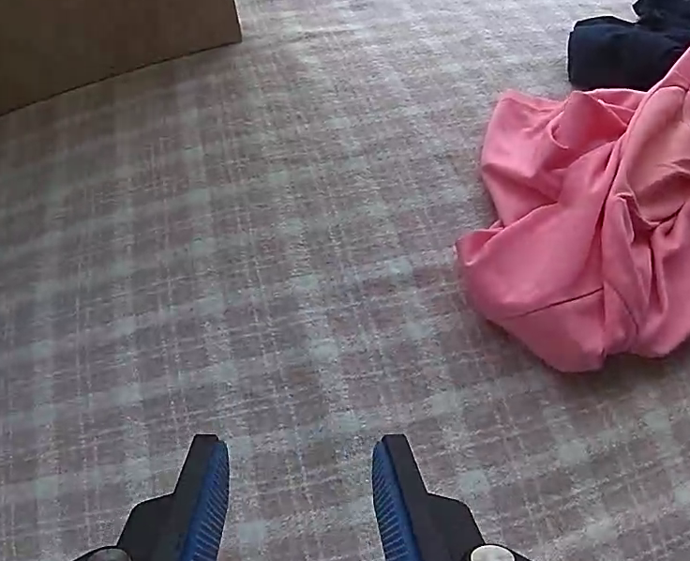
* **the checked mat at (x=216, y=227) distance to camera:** 319 mm.
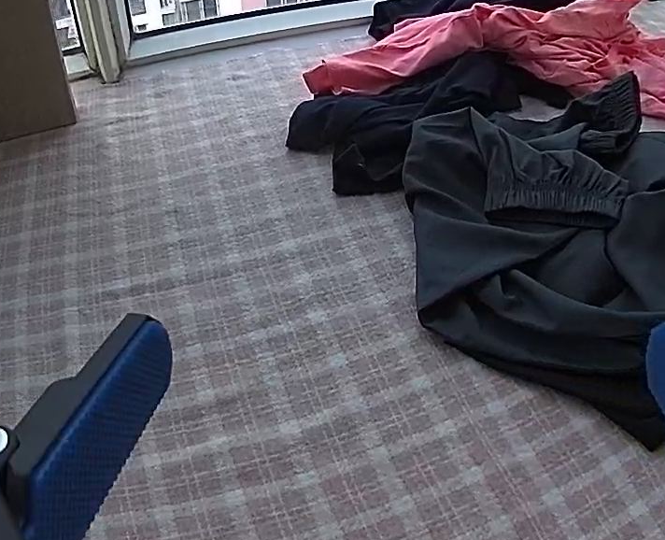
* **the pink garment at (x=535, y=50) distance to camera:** 592 mm.
